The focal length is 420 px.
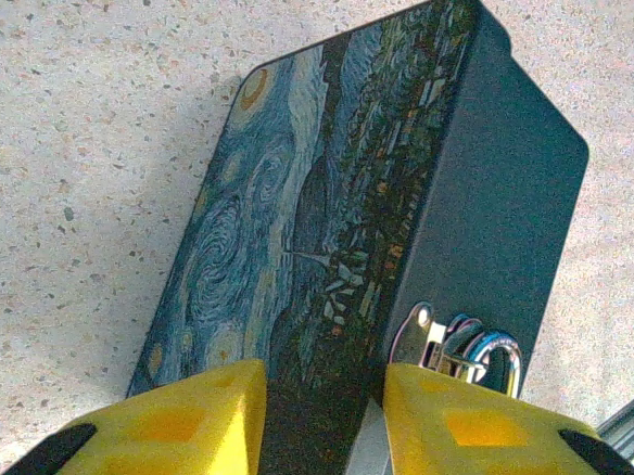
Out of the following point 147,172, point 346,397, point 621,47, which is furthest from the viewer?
point 621,47

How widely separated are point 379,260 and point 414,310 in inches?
0.53

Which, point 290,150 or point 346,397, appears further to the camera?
point 290,150

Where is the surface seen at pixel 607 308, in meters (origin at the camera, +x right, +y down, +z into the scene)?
(0.318, 0.078, 0.459)

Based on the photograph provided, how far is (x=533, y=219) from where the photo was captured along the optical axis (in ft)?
0.391

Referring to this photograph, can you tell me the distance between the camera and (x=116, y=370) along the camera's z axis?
0.185 metres

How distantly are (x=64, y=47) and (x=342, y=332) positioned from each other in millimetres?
151

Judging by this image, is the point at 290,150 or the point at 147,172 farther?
the point at 147,172

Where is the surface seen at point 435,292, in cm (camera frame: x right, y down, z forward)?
(2.8, 1.3, 9.8)

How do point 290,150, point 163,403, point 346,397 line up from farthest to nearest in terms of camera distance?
point 290,150 > point 346,397 > point 163,403

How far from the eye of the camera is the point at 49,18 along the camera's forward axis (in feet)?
0.505

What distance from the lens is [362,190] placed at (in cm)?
10.7

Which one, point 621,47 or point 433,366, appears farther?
point 621,47

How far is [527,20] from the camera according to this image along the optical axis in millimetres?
312

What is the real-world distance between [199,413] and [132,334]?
133 mm

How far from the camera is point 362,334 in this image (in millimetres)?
94

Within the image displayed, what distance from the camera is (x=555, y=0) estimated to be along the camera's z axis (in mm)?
329

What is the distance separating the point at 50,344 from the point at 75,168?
0.071m

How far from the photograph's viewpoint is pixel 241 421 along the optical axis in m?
0.071

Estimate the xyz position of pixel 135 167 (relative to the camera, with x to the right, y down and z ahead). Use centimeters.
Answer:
(-7.7, -3.0, 17.8)

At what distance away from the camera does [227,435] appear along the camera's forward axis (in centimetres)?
6.3

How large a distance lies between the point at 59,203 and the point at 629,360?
2.038 ft

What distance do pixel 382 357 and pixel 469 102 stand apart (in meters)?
0.060
